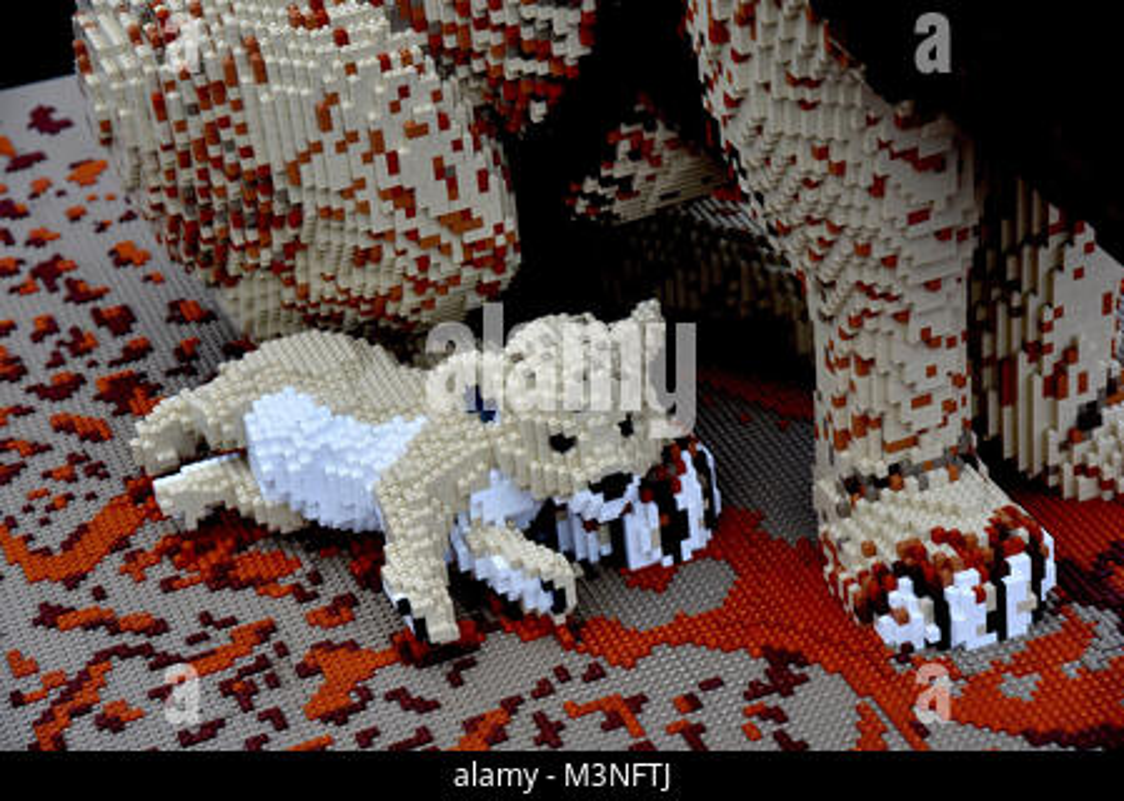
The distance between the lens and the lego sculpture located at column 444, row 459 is 231 cm.
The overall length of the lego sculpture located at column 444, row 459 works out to 50 cm.
